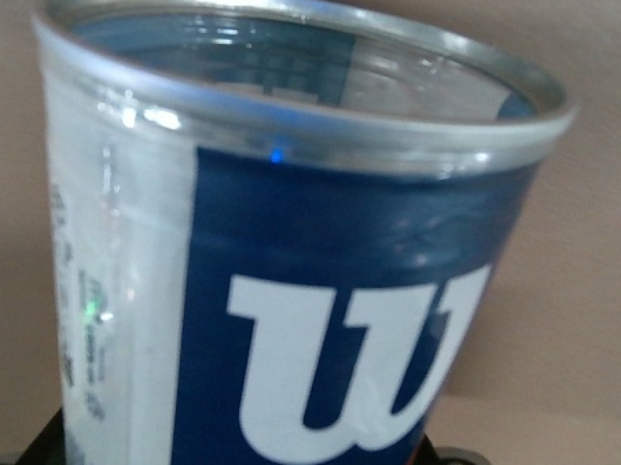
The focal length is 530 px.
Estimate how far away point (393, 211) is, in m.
0.085
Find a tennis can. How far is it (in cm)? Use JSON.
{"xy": [283, 277], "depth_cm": 8.0}
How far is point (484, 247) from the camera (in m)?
0.103
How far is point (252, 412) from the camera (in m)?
0.086
